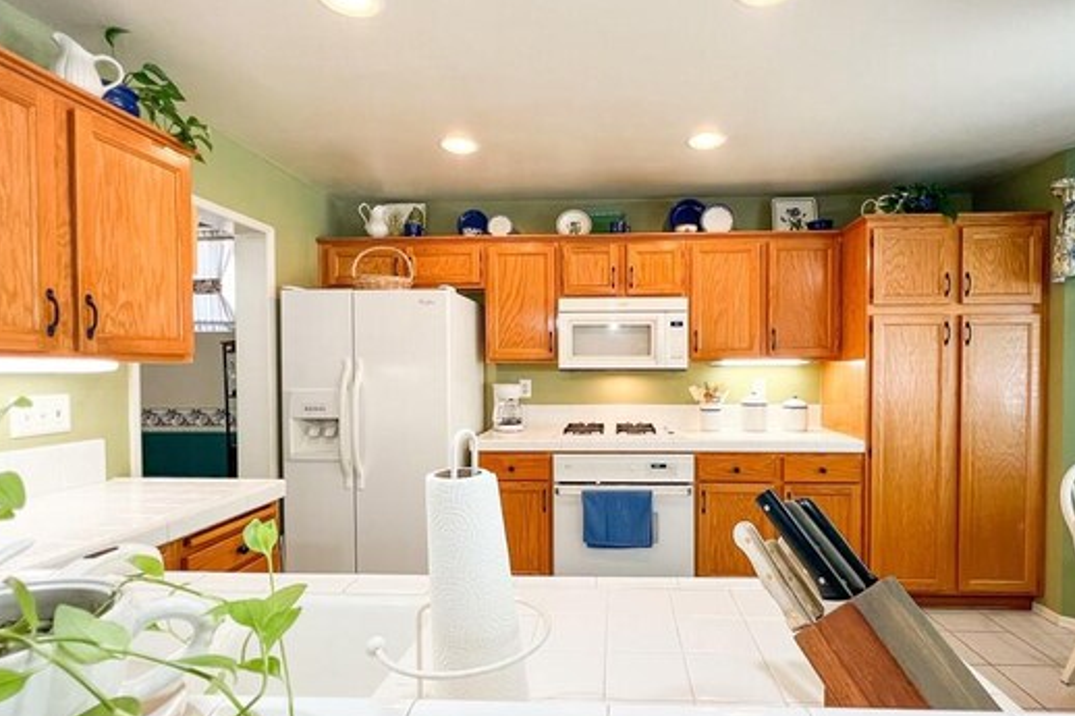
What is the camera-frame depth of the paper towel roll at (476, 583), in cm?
67.2
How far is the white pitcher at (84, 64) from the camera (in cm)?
147.9
